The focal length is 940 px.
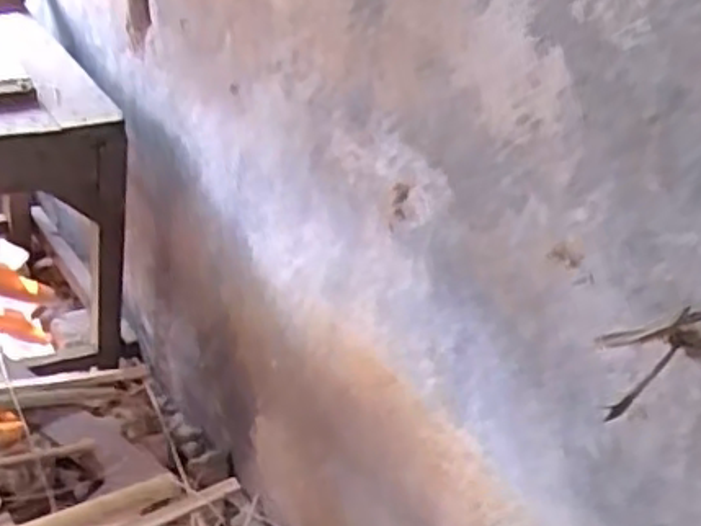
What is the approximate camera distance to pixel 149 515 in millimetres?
1018

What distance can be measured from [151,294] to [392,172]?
24.83 inches

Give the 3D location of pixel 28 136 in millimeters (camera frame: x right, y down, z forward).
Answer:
(-385, -152, 1102)

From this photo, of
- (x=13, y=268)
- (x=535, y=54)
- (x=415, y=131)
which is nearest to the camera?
(x=535, y=54)

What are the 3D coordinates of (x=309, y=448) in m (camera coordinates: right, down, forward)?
(-0.046, 0.211, 1.056)

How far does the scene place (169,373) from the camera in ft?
4.433

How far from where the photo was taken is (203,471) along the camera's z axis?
1.220 meters

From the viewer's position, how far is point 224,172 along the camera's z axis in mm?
1023

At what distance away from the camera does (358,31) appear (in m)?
0.812

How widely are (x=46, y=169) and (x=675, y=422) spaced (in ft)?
2.653

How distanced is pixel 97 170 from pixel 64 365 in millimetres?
288

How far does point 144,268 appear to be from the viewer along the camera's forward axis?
137.7cm

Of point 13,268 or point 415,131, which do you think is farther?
point 13,268

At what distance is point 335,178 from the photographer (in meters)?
0.897

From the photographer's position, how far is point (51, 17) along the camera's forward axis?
1409 mm

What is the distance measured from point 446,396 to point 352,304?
0.140 m

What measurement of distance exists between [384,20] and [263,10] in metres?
0.183

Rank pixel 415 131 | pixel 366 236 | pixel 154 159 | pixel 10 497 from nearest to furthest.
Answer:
pixel 415 131, pixel 366 236, pixel 10 497, pixel 154 159

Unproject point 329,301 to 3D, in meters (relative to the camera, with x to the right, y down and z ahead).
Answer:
(-0.022, 0.039, 0.945)

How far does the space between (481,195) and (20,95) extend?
2.202ft

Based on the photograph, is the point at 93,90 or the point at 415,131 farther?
the point at 93,90

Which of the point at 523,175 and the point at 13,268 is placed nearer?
the point at 523,175

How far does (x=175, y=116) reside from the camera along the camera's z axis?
1.164 metres
